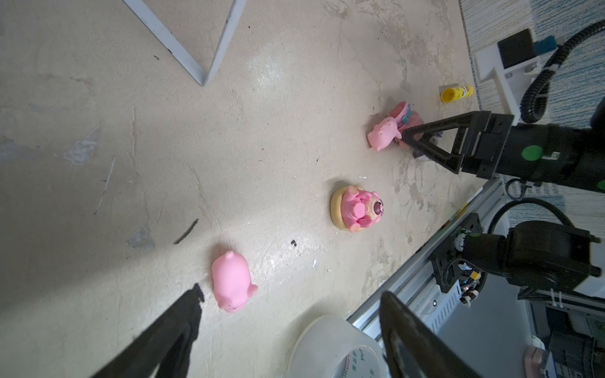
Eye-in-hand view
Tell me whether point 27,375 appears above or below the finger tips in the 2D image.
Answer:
Point 27,375 appears below the finger tips in the 2D image.
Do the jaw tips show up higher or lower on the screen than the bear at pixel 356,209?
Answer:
The jaw tips are lower in the photo.
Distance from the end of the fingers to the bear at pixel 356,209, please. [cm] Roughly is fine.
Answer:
About 16 centimeters from the bear at pixel 356,209.
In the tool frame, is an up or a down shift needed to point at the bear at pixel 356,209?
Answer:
Shift down.
